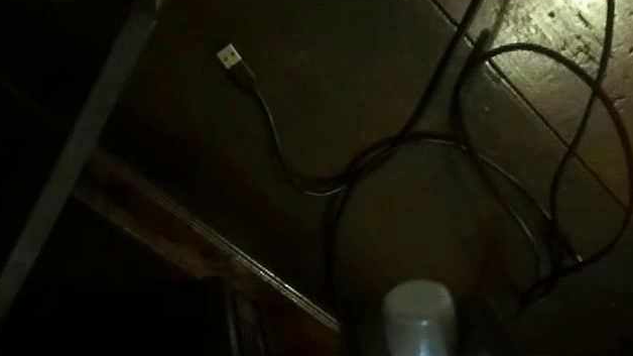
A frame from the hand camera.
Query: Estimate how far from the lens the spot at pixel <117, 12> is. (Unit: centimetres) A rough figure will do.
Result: Approximately 47 centimetres.
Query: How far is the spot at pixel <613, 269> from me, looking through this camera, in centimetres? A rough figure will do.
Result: Approximately 63 centimetres.
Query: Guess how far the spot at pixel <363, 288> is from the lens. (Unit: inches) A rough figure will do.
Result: Approximately 23 inches.
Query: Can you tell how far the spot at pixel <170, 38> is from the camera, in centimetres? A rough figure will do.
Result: Approximately 48 centimetres.
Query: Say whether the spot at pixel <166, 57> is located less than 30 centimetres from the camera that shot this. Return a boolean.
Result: False
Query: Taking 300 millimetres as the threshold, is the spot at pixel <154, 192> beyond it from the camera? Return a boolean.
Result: True
